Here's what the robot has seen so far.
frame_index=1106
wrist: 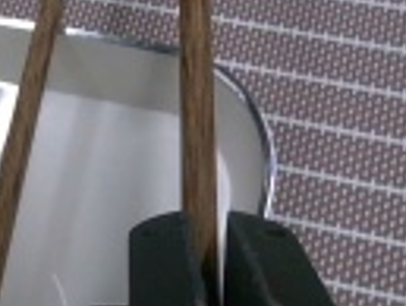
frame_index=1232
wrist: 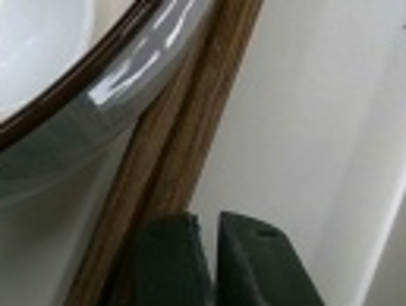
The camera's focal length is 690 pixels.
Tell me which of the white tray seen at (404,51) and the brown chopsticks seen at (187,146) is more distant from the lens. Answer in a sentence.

Checking the white tray seen at (404,51) against the brown chopsticks seen at (187,146), the farther from the camera turns out to be the white tray.

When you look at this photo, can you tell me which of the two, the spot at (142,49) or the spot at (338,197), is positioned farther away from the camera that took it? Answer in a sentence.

Of the spot at (142,49) and the spot at (338,197), the camera is farther from the spot at (338,197).

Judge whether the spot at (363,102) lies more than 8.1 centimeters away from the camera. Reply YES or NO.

YES

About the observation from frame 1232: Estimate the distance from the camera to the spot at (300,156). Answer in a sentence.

The distance between the lens and the spot at (300,156) is 13.3 centimeters.

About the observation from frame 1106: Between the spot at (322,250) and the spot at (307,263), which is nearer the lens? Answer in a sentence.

For the spot at (307,263) versus the spot at (322,250), closer to the camera is the spot at (307,263).

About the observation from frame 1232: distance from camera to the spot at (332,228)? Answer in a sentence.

The spot at (332,228) is at a depth of 13.0 centimeters.

